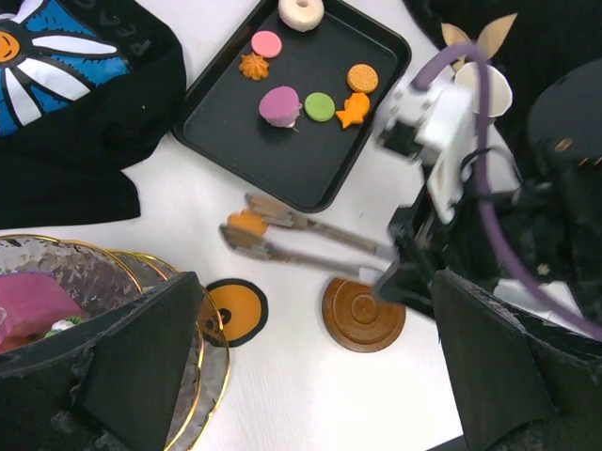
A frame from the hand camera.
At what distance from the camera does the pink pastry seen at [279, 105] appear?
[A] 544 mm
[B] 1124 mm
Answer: A
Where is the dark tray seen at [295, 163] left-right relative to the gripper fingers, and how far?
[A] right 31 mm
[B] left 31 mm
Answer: B
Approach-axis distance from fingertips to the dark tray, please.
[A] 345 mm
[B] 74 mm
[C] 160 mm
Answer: A
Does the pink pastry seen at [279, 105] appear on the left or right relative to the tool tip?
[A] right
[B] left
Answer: B
